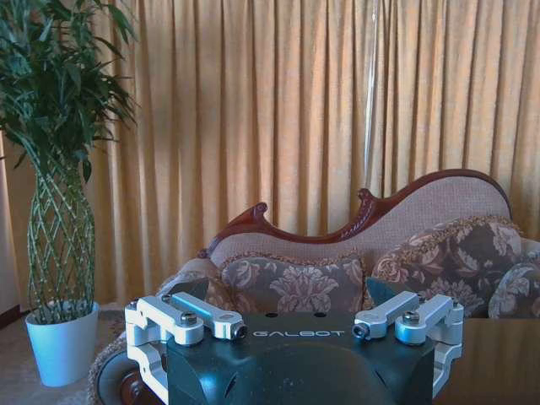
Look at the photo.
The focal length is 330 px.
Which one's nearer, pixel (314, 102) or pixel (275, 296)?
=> Pixel (275, 296).
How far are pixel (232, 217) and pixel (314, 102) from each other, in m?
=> Approx. 0.97 m.
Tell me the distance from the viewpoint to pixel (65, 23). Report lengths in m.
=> Approx. 1.70 m.
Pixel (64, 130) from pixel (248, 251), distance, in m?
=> Approx. 1.06 m.
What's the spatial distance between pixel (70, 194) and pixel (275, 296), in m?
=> Approx. 1.14 m.
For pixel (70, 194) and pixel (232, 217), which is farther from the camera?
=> Pixel (232, 217).
